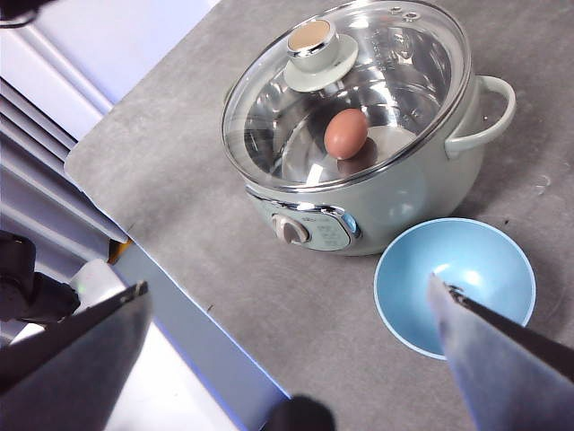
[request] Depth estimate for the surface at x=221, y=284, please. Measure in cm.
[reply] 48.7 cm.
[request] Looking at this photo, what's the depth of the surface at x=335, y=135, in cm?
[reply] 41.6 cm.
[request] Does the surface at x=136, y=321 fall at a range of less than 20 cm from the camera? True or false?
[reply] True.
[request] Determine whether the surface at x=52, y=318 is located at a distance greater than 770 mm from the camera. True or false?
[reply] False.
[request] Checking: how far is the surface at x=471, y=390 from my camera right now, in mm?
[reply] 99 mm.
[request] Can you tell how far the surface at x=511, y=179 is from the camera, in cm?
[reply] 40.6 cm.
